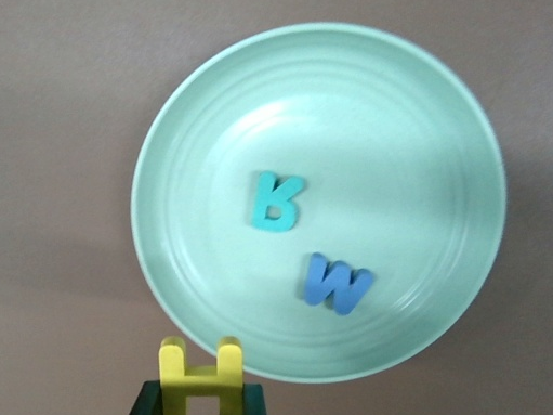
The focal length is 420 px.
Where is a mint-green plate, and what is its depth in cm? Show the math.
Location: (346, 108)
Edges: (155, 122), (483, 281)
Span in pixels = √((483 - 155)² + (281 - 122)²) = 365 px
Real span ≈ 19.6 cm
Distance from the camera = focal length × real span / span in pixels = 420 × 19.6 / 365 = 22.6 cm
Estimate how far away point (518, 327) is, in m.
0.26
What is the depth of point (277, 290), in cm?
26.7
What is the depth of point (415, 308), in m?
0.25
